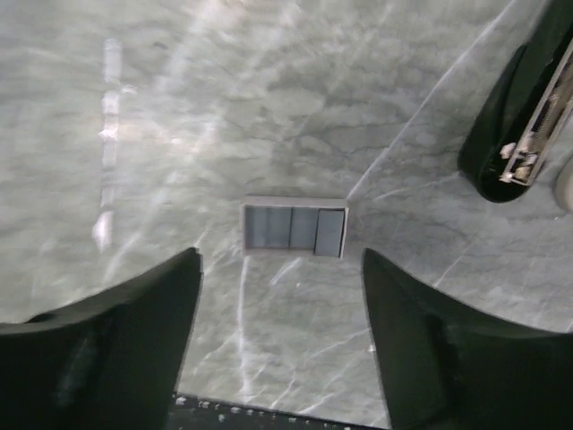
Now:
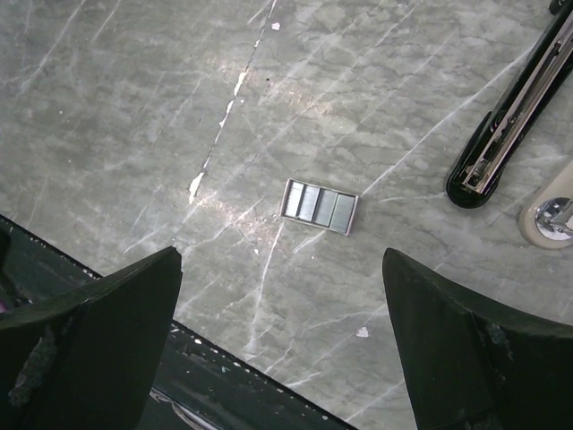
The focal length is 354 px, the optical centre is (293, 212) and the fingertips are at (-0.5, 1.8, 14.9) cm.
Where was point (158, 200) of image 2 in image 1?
[54, 260]
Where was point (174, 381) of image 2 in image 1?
out of view
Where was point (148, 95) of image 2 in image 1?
out of view
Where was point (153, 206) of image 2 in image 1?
[50, 270]
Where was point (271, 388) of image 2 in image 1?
[282, 419]
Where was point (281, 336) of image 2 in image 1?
[280, 371]
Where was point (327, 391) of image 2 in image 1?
[344, 406]
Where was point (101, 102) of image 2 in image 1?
out of view
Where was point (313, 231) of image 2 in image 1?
[292, 255]
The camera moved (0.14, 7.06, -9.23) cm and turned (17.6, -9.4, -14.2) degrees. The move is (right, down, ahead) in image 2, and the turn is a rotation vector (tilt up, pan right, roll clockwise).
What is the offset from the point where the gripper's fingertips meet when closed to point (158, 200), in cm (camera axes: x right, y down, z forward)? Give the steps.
Same point in image 1: (54, 260)
Lens distortion: small
Corrected for the turn = (54, 260) rotated by (-17.6, 9.4, 14.2) degrees = (101, 314)
Parallax in y = 314 − 200 = 114 px
Pixels from centre = 314 − 212 = 102 px
Depth = (focal length × move down − pixels from centre × move ahead) ÷ parallax = (354 × 7.06 − 102 × (-9.23)) ÷ 114 = (2499.24 − (-941.46)) ÷ 114 = 3440.7 ÷ 114 = 30.2 cm
Right of the camera = (x − centre x) × depth ÷ focal length = (158 − 293) × 30.2 ÷ 354 = -11.5 cm
Down from the camera = (y − centre y) × depth ÷ focal length = (200 − 212) × 30.2 ÷ 354 = -1.0 cm
Offset = (right, down, depth) − fingertips = (-11.5, -1.0, 30.2) − (-0.5, 1.8, 14.9) = (-11.0, -2.8, 15.3) cm
Would closing now pinch that exact spot? no
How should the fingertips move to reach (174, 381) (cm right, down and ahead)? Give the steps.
Same point in image 1: out of view, so can't triangulate
Depth by eye ≈ 30.6 cm
Right of the camera = (x − centre x) × depth ÷ focal length = (174 − 293) × 30.6 ÷ 354 = -10.3 cm
Down from the camera = (y − centre y) × depth ÷ focal length = (381 − 212) × 30.6 ÷ 354 = 14.6 cm
Offset = (right, down, depth) − fingertips = (-10.3, 14.6, 30.6) − (-0.5, 1.8, 14.9) = (-9.8, 12.8, 15.7) cm
Would closing now pinch that exact spot? no
